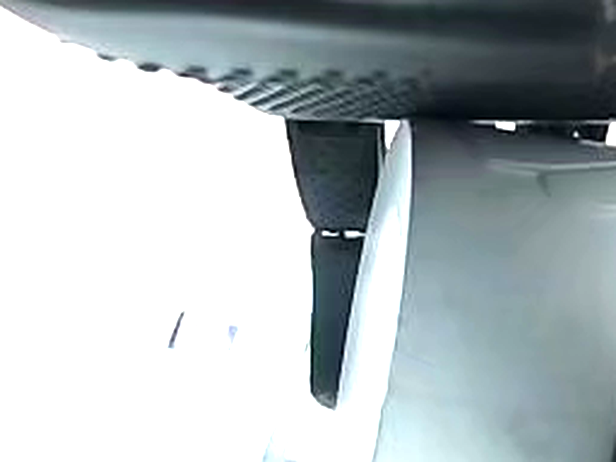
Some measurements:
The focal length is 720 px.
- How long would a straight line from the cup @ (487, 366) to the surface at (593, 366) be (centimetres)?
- 1.1 cm
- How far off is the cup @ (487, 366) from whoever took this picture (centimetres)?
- 7.2 cm
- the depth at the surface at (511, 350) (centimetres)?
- 7.2 cm
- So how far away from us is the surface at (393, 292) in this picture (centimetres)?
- 8.0 cm
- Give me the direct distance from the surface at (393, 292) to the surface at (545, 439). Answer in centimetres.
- 2.3 cm
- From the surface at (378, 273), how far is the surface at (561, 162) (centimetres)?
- 2.7 cm
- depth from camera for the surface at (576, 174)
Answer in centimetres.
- 8.0 cm
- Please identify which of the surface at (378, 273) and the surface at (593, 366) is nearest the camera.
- the surface at (593, 366)
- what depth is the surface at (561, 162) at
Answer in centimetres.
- 8.3 cm
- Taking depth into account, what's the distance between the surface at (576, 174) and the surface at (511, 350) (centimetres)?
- 2.3 cm
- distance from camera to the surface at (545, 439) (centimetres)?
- 7.0 cm
